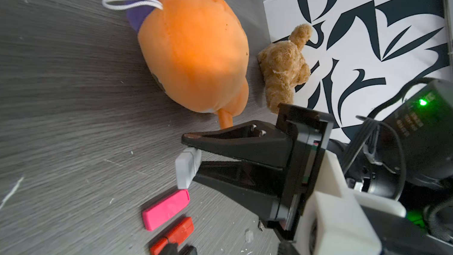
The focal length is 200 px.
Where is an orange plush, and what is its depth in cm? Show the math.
Position in the image: (192, 37)
Endpoints: (168, 95), (229, 7)
Apparent size = √((229 - 168)² + (95 - 7)²) = 107 px
True size ≈ 9.3 cm
Depth = focal length · true size / apparent size = 200 · 9.3 / 107 = 17.4 cm
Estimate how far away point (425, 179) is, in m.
0.155
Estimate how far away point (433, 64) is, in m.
0.539
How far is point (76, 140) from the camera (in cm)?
15.1
